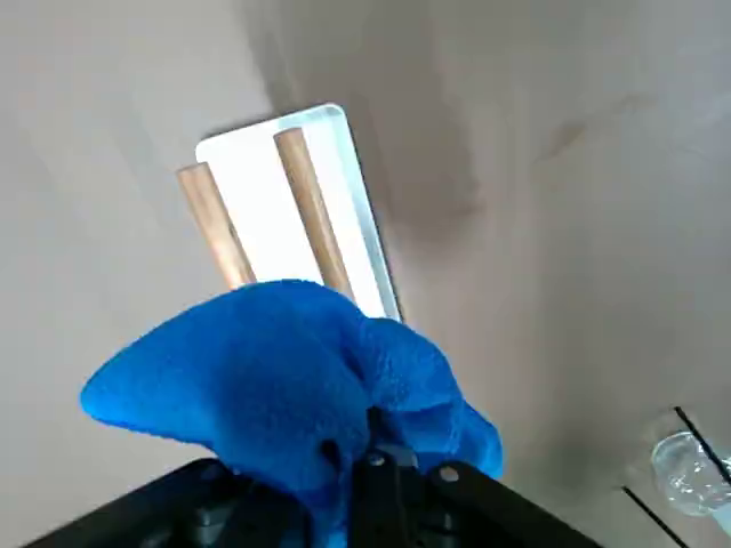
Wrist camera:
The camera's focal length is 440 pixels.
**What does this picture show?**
A robot gripper holds a fuzzy blue cloth over a pale surface, partly covering a white rectangular object and two wooden sticks, with a clear item off to one side.

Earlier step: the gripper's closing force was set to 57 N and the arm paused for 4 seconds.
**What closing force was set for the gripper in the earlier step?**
57 N

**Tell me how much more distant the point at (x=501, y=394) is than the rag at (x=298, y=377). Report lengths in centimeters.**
About 30.6 cm.

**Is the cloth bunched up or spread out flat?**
It is bunched up.

